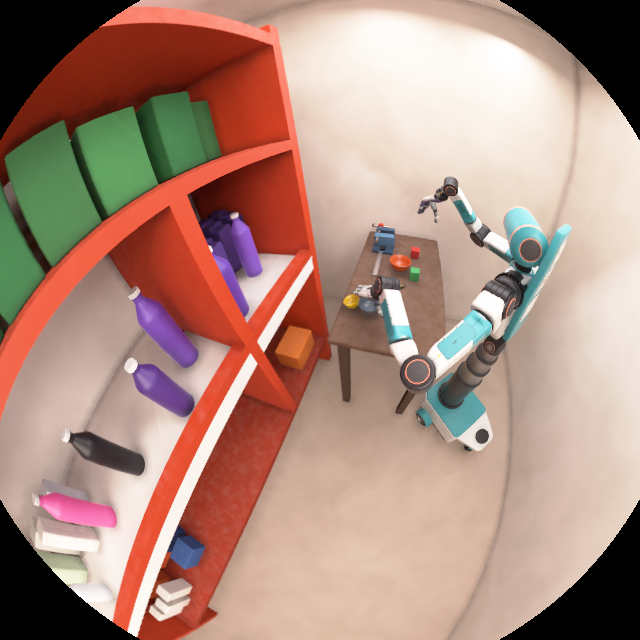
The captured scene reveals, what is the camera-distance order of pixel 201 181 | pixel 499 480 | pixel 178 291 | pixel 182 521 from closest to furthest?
pixel 201 181 → pixel 178 291 → pixel 182 521 → pixel 499 480

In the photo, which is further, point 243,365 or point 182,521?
point 182,521

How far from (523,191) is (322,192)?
1.431 meters

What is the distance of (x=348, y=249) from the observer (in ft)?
5.700

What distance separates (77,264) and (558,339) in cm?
196.7

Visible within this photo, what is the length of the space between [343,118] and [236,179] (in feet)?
2.671

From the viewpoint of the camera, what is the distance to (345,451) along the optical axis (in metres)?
1.273

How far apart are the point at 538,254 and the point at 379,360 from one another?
141.7cm

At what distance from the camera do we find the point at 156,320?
0.521 metres

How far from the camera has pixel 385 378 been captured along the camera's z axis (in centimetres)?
158.7

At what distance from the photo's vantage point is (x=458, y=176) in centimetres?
98.0

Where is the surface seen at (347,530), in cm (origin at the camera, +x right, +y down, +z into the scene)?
(16.8, 128.6, 90.7)

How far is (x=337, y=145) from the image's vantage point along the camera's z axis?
3.660ft

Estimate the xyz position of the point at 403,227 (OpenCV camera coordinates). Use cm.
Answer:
(60.0, -66.5, 141.7)

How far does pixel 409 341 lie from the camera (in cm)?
57.5

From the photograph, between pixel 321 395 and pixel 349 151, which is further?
pixel 321 395

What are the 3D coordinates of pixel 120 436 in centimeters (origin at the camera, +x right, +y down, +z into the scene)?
(-74.6, 43.6, 50.1)

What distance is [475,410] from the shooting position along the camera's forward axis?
1.092 m

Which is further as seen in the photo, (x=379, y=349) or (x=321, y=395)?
(x=321, y=395)

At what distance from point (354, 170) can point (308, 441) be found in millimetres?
1847

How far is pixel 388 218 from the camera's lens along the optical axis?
140.9 cm

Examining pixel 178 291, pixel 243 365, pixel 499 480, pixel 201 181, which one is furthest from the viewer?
pixel 499 480

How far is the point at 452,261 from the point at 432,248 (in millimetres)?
326
